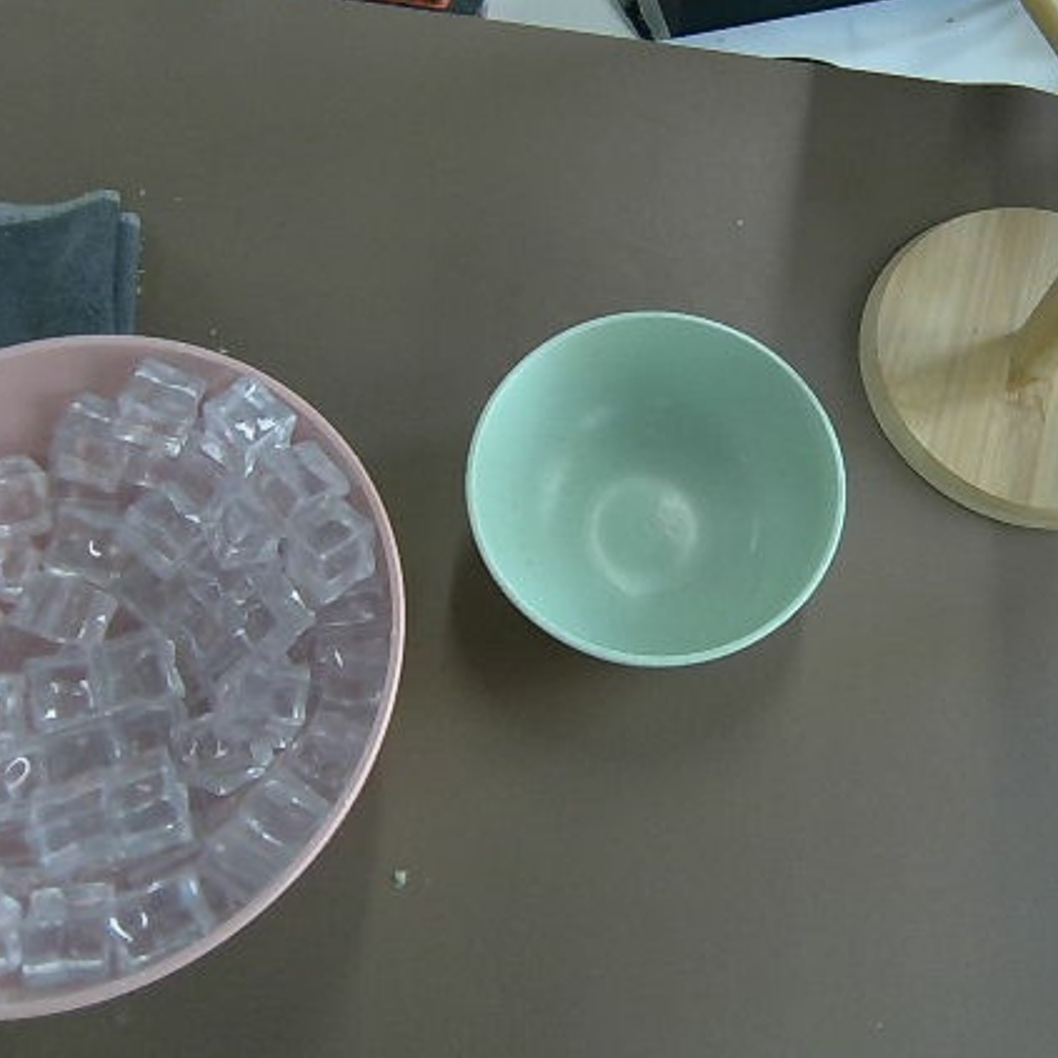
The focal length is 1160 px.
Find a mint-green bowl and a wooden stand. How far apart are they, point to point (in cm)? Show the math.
Mint-green bowl: pixel (654, 463), depth ≈ 45.8 cm
Wooden stand: pixel (1026, 346), depth ≈ 47.7 cm
Offset in the image plane ≈ 16.1 cm
Depth offset = 47.7 - 45.8 = 1.9 cm
Distance = sqrt(offset in the image plane^2 + depth offset^2) = sqrt(16.1^2 + 1.9^2) = 16.2 cm
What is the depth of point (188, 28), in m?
0.54
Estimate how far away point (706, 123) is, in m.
0.54
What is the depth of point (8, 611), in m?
0.39
